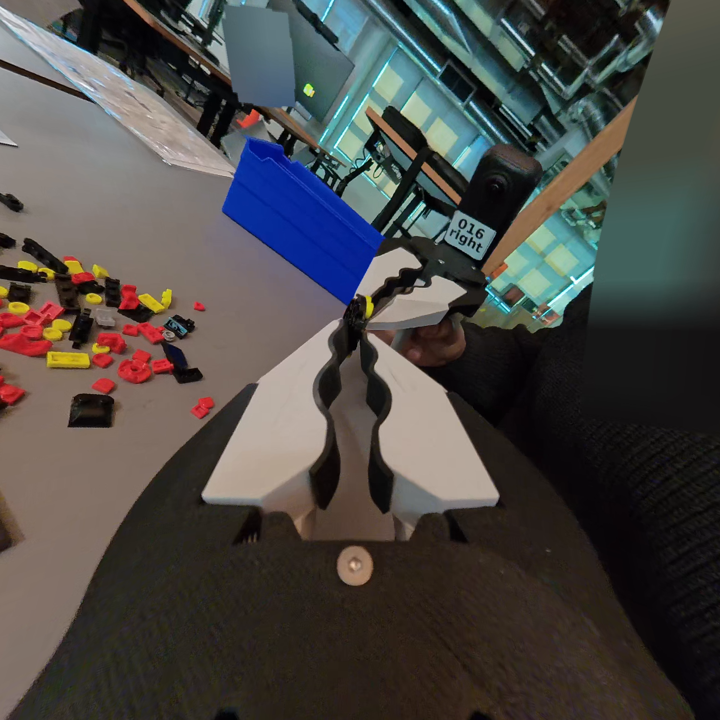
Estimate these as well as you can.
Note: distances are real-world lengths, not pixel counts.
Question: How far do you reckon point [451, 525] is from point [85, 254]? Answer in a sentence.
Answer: My estimate is 29.4 cm.

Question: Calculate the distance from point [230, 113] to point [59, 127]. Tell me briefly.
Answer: About 305.0 cm, straight-line.

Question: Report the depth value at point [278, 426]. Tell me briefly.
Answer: Maybe 8.1 cm.

